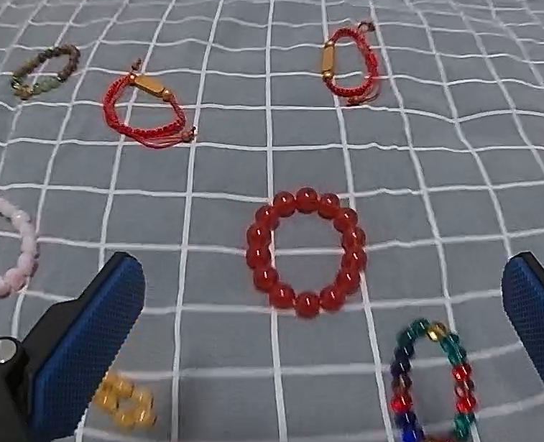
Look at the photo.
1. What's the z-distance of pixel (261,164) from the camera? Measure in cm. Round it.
28 cm
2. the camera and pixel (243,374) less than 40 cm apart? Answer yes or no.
Yes
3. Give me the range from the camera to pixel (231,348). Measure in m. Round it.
0.21 m
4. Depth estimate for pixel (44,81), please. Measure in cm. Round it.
31 cm
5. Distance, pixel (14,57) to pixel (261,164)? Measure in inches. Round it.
10 in
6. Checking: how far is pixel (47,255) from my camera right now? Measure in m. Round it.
0.24 m
